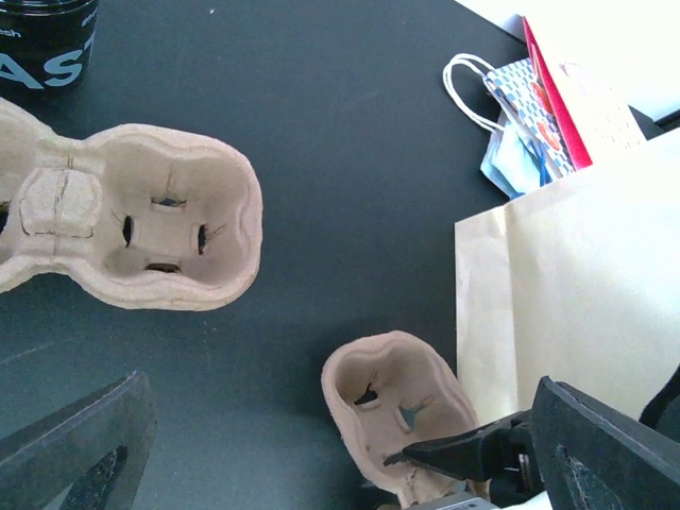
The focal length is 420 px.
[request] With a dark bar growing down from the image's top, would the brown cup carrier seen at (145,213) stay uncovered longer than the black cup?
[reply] yes
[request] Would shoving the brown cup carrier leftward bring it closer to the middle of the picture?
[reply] no
